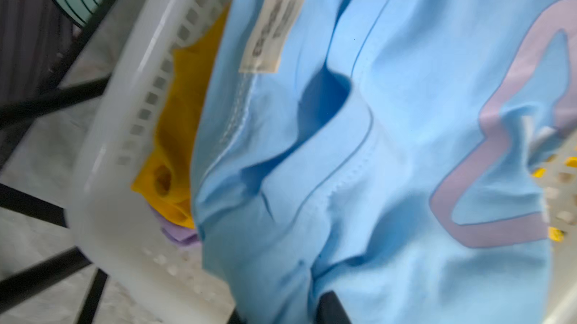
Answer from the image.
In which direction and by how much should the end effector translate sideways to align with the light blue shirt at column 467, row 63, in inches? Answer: 3.7in to the right
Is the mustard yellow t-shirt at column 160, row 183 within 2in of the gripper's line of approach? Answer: nope
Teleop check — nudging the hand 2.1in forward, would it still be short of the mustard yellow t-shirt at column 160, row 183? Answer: yep
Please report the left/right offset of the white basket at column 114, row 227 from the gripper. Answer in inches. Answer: 4.3in to the left
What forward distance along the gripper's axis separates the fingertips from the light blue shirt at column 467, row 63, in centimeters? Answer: 7.4cm
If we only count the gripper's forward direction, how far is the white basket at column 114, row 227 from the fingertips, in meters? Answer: 0.057m
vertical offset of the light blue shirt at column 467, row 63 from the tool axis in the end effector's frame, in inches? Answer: 2.9in up
